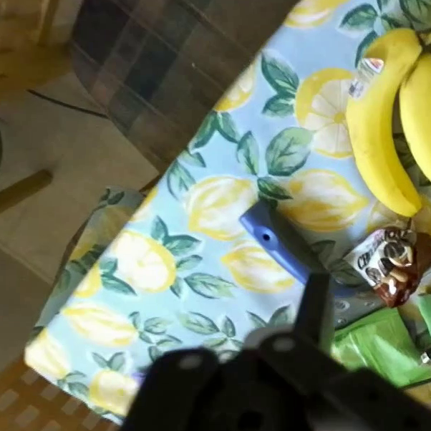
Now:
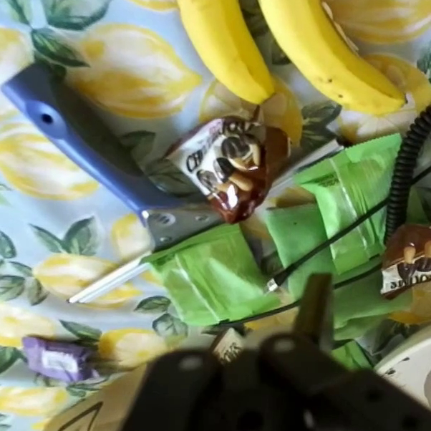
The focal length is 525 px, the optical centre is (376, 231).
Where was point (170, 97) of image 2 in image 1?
[346, 215]
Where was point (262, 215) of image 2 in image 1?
[415, 300]
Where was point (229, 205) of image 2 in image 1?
[390, 293]
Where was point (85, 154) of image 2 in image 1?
[290, 260]
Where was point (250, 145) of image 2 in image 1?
[405, 247]
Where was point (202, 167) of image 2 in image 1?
[369, 265]
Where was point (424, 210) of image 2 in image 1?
out of view
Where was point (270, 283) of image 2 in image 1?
[424, 356]
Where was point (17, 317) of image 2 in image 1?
hidden
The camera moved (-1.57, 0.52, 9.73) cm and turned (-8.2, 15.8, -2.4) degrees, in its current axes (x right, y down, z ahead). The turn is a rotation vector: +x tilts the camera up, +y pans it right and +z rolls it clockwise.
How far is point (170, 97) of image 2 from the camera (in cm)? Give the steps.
In image 1: (346, 215)
Lens distortion: small
With the camera's turn undone = (346, 215) rotated by (8.2, -15.8, 2.4) degrees = (195, 131)
Disparity in y = 131 - 97 = 34 px
Pixels from centre = 131 - 231 = -100 px
Depth = (focal length * move down - pixels from centre * move ahead) / disparity = (525 * 0.52 - (-100) * 9.73) / 34 = (273 - (-973)) / 34 = 1246 / 34 = 36.6 cm
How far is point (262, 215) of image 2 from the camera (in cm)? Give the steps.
In image 1: (415, 300)
Lens distortion: small
With the camera's turn undone = (415, 300) rotated by (8.2, -15.8, 2.4) degrees = (267, 223)
Disparity in y = 223 - 215 = 8 px, too small to triangulate
Estimated depth ≈ 43.5 cm
